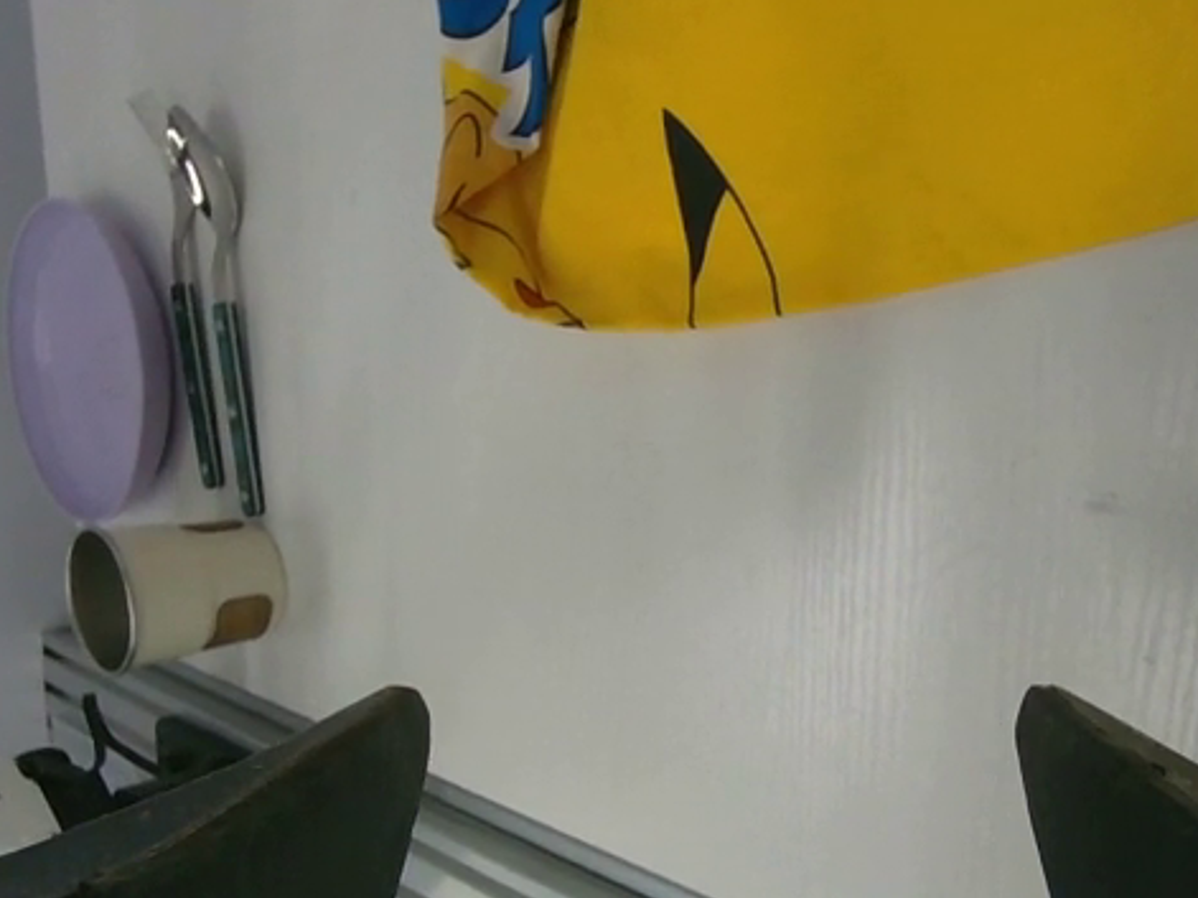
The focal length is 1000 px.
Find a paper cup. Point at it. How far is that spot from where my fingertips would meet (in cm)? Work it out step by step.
Where the fingertips would meet: pixel (720, 701), depth ≈ 14.9 cm
Paper cup: pixel (174, 591), depth ≈ 49.5 cm
Ahead = object depth - fingertip depth = 49.5 - 14.9 = 34.6 cm
Right of the fingertips ≈ -28.2 cm
Down from the fingertips ≈ -0.7 cm
Straight-line distance = √(ahead² + right² + down²) = √(34.6² + (-28.2)² + (-0.7)²) = 44.6 cm
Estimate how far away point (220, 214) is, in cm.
52.1
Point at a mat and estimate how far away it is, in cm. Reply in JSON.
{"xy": [1000, 100], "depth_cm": 27.8}
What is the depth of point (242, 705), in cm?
59.2
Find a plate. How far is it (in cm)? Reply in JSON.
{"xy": [85, 357], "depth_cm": 64.3}
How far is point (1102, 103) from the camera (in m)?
0.263
